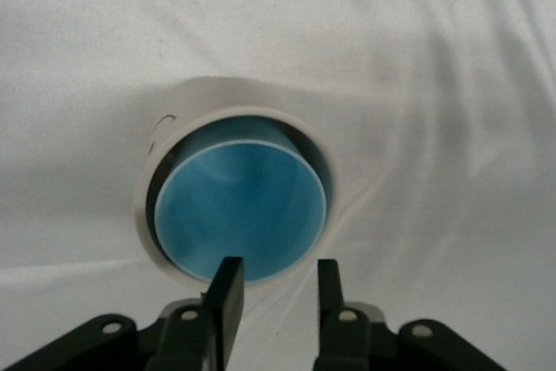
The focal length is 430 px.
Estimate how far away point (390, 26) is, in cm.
27.9
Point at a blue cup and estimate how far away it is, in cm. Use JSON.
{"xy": [240, 194], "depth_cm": 26.0}
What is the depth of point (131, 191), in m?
0.267
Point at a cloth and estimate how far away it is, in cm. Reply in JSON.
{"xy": [452, 17], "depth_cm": 28.9}
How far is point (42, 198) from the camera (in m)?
0.254
